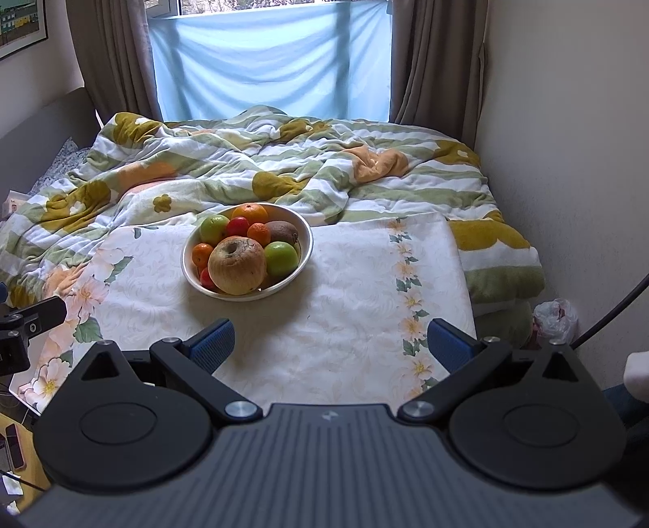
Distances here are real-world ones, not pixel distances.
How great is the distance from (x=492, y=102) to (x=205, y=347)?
1359 mm

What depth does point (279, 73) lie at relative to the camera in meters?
1.347

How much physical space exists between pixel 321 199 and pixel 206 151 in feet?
1.686

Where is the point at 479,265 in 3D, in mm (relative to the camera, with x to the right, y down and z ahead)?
(313, 32, 571)

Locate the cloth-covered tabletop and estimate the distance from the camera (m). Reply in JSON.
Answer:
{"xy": [353, 323], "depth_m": 0.364}

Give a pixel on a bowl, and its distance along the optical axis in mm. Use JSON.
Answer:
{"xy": [301, 253], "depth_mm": 429}

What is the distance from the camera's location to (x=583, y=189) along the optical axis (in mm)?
564

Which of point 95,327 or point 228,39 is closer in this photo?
point 95,327

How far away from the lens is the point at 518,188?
2.996 feet

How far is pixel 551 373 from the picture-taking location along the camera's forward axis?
6.8cm

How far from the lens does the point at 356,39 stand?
1219 mm

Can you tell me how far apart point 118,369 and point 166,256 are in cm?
43.6

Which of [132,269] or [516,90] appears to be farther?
[516,90]

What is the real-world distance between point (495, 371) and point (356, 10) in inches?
61.94

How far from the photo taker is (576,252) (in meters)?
0.606

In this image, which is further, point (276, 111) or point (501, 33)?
point (276, 111)

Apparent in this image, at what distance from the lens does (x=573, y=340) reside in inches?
22.70

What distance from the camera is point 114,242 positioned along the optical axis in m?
0.470

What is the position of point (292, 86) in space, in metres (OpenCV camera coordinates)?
(-0.186, -0.843, 1.394)
